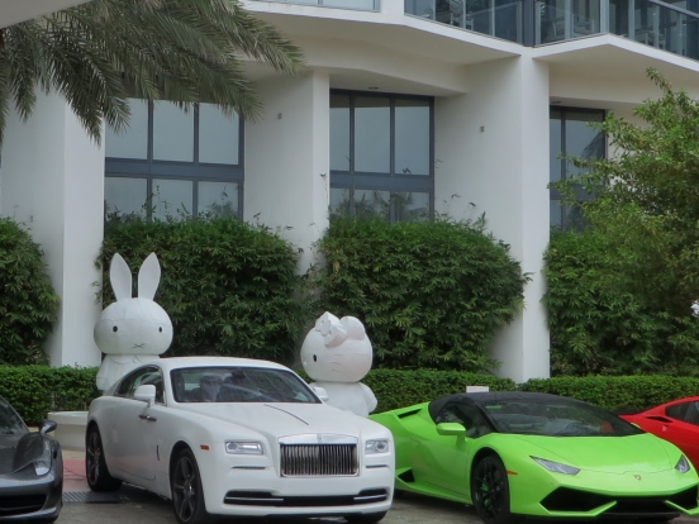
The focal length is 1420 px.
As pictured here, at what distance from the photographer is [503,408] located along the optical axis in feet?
44.7

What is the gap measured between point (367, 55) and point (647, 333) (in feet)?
26.9

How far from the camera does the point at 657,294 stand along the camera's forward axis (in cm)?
1779

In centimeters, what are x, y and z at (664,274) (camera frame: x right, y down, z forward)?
(371, 14, 1726)

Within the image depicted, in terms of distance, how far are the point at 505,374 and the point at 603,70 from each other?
719 cm

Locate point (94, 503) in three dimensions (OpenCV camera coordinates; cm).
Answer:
(-250, 236, 1384)

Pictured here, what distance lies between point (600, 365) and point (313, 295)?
6.55m

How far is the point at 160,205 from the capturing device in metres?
28.7

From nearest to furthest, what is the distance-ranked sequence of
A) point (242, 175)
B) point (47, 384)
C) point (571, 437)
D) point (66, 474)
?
1. point (571, 437)
2. point (66, 474)
3. point (47, 384)
4. point (242, 175)

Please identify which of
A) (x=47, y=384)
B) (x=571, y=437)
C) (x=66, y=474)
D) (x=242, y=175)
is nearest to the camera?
(x=571, y=437)

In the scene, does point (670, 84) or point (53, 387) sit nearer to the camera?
point (53, 387)

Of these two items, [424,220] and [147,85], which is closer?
[147,85]

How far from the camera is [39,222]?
26.2 m

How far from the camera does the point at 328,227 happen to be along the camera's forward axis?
93.2 feet

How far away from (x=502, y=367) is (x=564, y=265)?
2494 millimetres

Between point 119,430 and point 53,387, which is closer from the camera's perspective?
point 119,430

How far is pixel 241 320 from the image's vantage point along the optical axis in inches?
1051

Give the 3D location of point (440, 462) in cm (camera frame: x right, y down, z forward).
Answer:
(85, 191, 1372)

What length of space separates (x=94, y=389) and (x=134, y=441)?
1144 cm

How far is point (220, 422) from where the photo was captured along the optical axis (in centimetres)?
1236

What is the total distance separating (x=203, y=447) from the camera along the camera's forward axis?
12129mm

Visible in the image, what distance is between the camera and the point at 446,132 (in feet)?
104

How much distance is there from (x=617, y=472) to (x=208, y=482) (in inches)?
137
